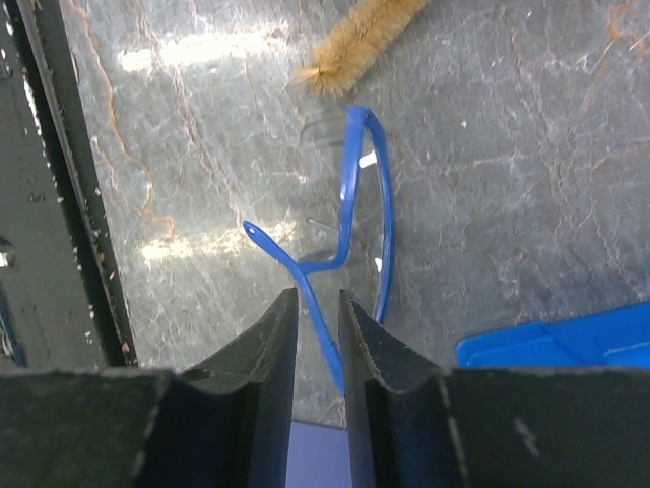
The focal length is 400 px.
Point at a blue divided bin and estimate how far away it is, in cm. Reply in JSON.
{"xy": [612, 338], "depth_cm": 21.4}
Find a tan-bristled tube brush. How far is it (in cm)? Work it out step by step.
Location: (346, 55)
Opposite edges: (340, 22), (378, 55)
Apparent span = sqrt((378 - 340)^2 + (55 - 22)^2) = 50 px
True span: about 2.4 cm
Depth = focal length * true span / apparent span = 400 * 2.4 / 50 = 19.2 cm
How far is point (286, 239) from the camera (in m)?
0.243
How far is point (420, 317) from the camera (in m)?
0.252
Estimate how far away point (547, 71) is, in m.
0.213
